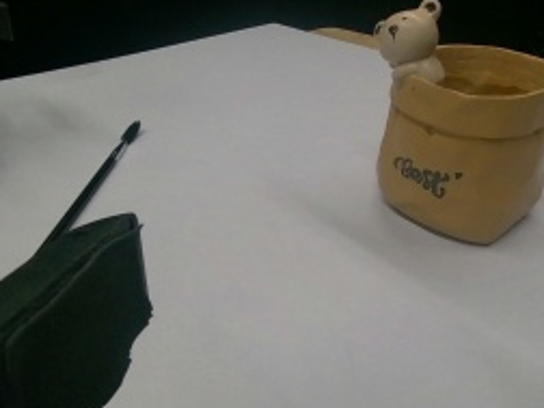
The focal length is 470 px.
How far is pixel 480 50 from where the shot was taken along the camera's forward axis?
9.06 inches

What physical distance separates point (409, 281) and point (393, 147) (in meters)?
0.068

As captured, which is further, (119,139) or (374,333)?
(119,139)

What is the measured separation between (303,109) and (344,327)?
239mm

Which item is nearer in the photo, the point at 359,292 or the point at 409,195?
the point at 359,292

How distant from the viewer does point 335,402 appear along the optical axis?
0.162 meters

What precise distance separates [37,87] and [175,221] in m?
0.309

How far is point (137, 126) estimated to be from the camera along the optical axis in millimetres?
375

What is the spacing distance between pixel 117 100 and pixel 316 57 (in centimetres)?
21.3

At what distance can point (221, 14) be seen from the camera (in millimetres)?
996

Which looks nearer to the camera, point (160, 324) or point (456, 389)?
point (456, 389)

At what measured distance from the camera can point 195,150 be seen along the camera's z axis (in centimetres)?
34.4

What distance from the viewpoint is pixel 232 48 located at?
56.7 centimetres

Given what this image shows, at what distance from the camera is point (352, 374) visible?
6.74 inches

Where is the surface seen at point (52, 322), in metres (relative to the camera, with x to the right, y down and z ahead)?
(-0.029, 0.016, 0.066)

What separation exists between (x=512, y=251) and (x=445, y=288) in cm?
4.5

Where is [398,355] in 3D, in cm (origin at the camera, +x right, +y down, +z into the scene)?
(4.8, 5.8, 17.5)

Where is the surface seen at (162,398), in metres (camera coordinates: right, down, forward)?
(-0.038, 0.069, 0.174)

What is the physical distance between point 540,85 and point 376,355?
149 mm

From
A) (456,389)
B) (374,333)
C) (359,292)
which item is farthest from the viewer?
(359,292)

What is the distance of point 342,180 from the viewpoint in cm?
28.8

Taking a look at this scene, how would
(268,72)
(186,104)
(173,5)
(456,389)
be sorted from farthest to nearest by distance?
1. (173,5)
2. (268,72)
3. (186,104)
4. (456,389)

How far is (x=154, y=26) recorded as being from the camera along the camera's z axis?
895mm
